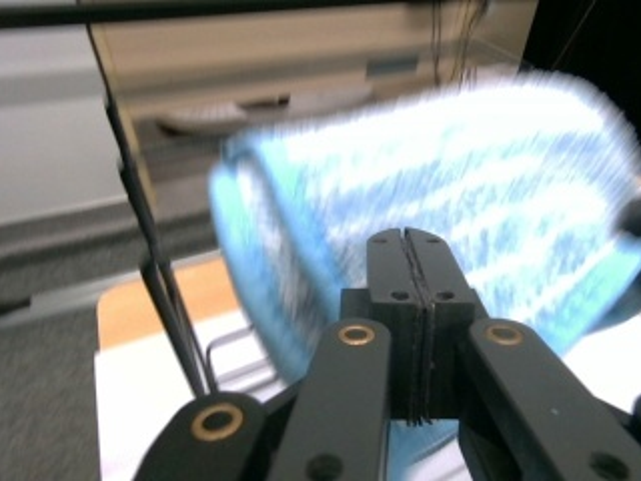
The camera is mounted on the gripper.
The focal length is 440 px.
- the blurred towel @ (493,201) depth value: 12.7 centimeters
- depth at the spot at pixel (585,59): 131.9 centimeters
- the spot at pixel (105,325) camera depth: 43.5 centimeters
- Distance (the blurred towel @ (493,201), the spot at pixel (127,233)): 142.2 centimeters
